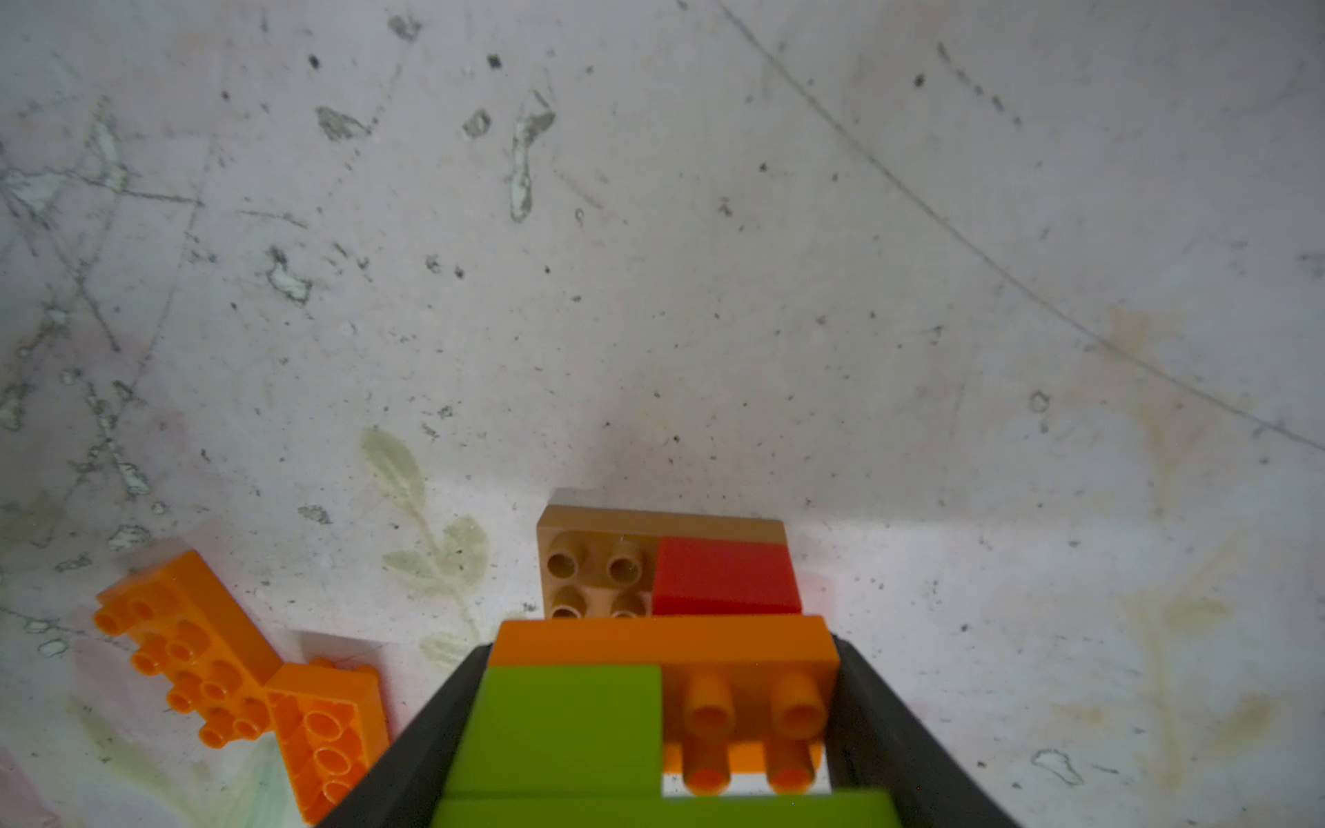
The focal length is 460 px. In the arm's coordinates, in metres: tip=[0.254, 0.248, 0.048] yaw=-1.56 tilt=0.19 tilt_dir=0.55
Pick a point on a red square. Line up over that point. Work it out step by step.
Red square: at (724, 577)
Going straight down, the gripper lands at: (659, 669)
Offset right in the image ≈ 0.013 m
Offset up in the image ≈ 0.011 m
Image right, in the arm's axes = (cos(yaw), sin(yaw)) = (cos(-1.56), sin(-1.56)) = (0.011, -1.000)
Image up, in the arm's axes = (-sin(yaw), cos(yaw)) = (1.000, 0.011)
Move = offset right × image right + offset up × image up = 0.013 × (0.011, -1.000) + 0.011 × (1.000, 0.011) = (0.011, -0.013) m
New position = tip + move = (0.254, 0.248) + (0.011, -0.013) = (0.265, 0.235) m
Distance to move = √(0.011² + (-0.013)²) = 0.017 m
Lined up before the move (within 0.02 m)? 0.017 < 0.02, so yes
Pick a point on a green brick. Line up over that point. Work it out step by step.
Green brick: at (566, 724)
Going straight down, the gripper lands at: (659, 669)
Offset right in the image ≈ -0.013 m
Offset up in the image ≈ 0.009 m, after correcting for the viewing angle (in raw pixels, the point is below the landing spot)
Image right, in the arm's axes = (cos(yaw), sin(yaw)) = (cos(-1.56), sin(-1.56)) = (0.011, -1.000)
Image up, in the arm's axes = (-sin(yaw), cos(yaw)) = (1.000, 0.011)
Move = offset right × image right + offset up × image up = -0.013 × (0.011, -1.000) + 0.009 × (1.000, 0.011) = (0.009, 0.013) m
New position = tip + move = (0.254, 0.248) + (0.009, 0.013) = (0.263, 0.261) m
Distance to move = √(0.009² + 0.013²) = 0.016 m
Lined up before the move (within 0.02 m)? 0.016 < 0.02, so yes
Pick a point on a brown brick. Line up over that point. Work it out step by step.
Brown brick: at (589, 566)
Going straight down, the gripper lands at: (659, 669)
Offset right in the image ≈ -0.021 m
Offset up in the image ≈ 0.004 m
Image right, in the arm's axes = (cos(yaw), sin(yaw)) = (cos(-1.56), sin(-1.56)) = (0.011, -1.000)
Image up, in the arm's axes = (-sin(yaw), cos(yaw)) = (1.000, 0.011)
Move = offset right × image right + offset up × image up = -0.021 × (0.011, -1.000) + 0.004 × (1.000, 0.011) = (0.004, 0.021) m
New position = tip + move = (0.254, 0.248) + (0.004, 0.021) = (0.258, 0.269) m
Distance to move = √(0.004² + 0.021²) = 0.021 m
Lined up before the move (within 0.02 m)? 0.021 ≥ 0.02, so no
